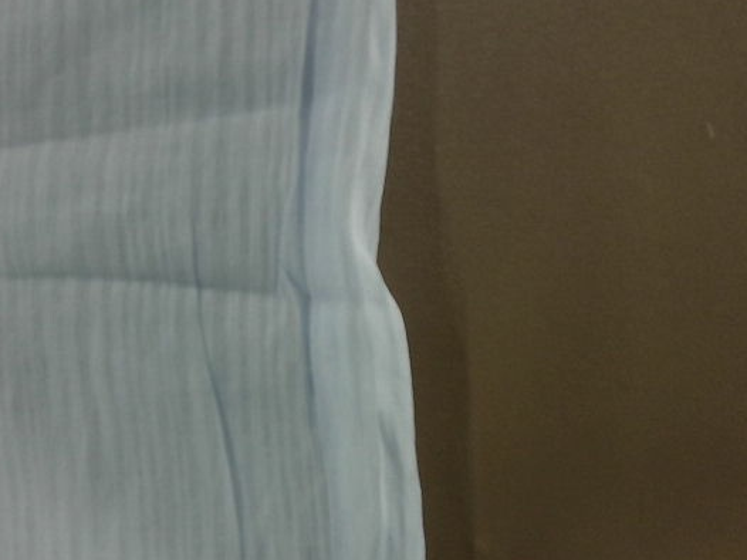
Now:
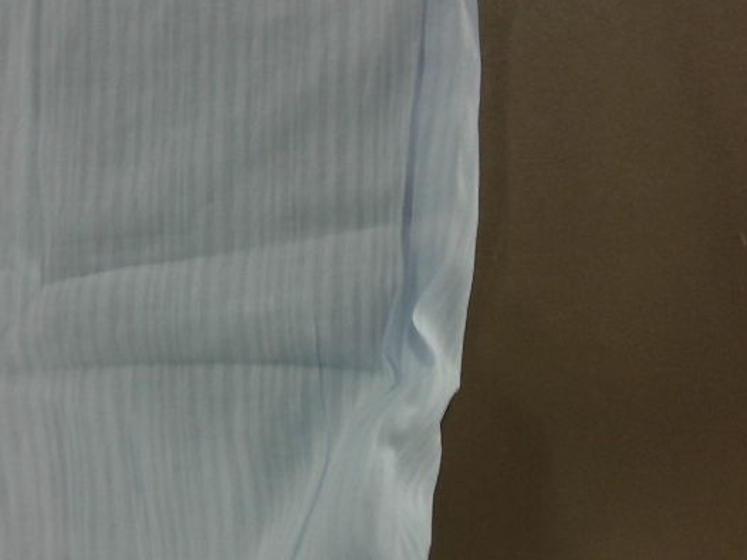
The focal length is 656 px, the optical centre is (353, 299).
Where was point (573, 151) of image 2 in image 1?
[516, 18]
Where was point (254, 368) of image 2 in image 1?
[116, 285]
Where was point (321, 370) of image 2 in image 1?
[200, 289]
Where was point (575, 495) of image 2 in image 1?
[507, 442]
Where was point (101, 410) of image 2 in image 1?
out of view
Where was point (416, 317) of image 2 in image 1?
[322, 219]
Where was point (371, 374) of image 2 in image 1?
[262, 296]
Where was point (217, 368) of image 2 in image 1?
[69, 284]
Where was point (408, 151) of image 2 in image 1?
[311, 11]
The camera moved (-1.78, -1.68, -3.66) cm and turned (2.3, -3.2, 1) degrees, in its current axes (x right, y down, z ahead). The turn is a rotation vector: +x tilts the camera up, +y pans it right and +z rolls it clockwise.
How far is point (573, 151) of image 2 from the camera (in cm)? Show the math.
In image 1: (516, 18)
Lens distortion: small
With the camera's turn undone = (516, 18) rotated by (-2.3, 3.2, -1) degrees = (548, 42)
Disparity in y = 42 - 151 = -109 px
Pixels from centre = 42 - 299 = -257 px
Depth = (focal length * move down - pixels from centre * move ahead) / disparity = (656 * (-1.68) - (-257) * (-3.66)) / (-109) = (-1102.08 - 940.62) / (-109) = -2042.7 / (-109) = 18.7 cm
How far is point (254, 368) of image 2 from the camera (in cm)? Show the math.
In image 1: (116, 285)
Lens distortion: small
With the camera's turn undone = (116, 285) rotated by (-2.3, 3.2, -1) degrees = (157, 315)
Disparity in x = 157 - 254 = -97 px
Pixels from centre = 157 - 353 = -196 px
Depth = (focal length * move right - pixels from centre * move ahead) / disparity = (656 * (-1.78) - (-196) * (-3.66)) / (-97) = (-1167.68 - 717.36) / (-97) = -1885.04 / (-97) = 19.4 cm
